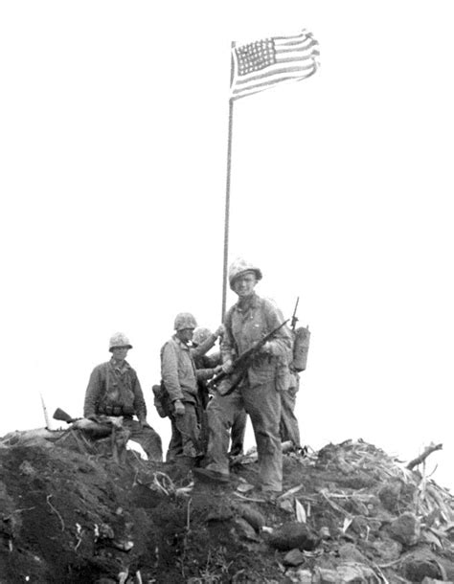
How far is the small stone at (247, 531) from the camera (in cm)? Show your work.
Edges: (234, 519), (256, 541)
Real size ~ 34.4 cm
Size in pixels = sqrt((256 - 234)**2 + (541 - 519)**2) = 31 px
Focal length ~ 880 px
Depth = focal length * real size / size in pixels = 880 * 34.4 / 31 = 976.5 cm
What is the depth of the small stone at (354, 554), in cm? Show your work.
Edges: (338, 555), (365, 557)
Real size ~ 30.3 cm
Size in pixels = sqrt((365 - 338)**2 + (557 - 555)**2) = 27 px
Depth = focal length * real size / size in pixels = 880 * 30.3 / 27 = 987.6 cm
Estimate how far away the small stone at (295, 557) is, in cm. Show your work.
Edges: (282, 558), (304, 558)
Real size ~ 23.2 cm
Size in pixels = 304 - 282 = 22 px
Depth = focal length * real size / size in pixels = 880 * 23.2 / 22 = 928.0 cm
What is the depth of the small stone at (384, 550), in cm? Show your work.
Edges: (371, 546), (402, 546)
Real size ~ 35.4 cm
Size in pixels = 402 - 371 = 31 px
Depth = focal length * real size / size in pixels = 880 * 35.4 / 31 = 1004.9 cm
